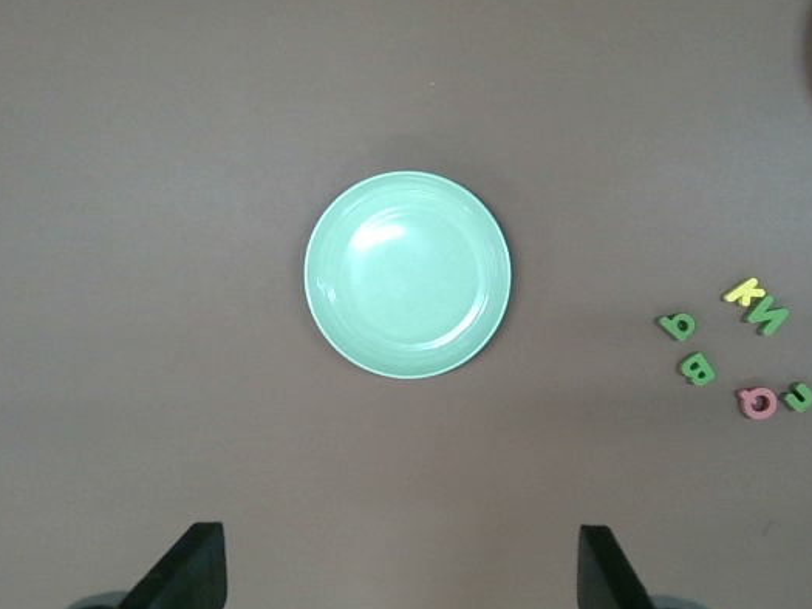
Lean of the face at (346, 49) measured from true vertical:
90°
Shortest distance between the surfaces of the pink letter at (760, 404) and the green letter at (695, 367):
3.0 cm
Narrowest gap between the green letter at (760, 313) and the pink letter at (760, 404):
5.6 cm
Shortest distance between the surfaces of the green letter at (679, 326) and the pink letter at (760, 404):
7.9 cm
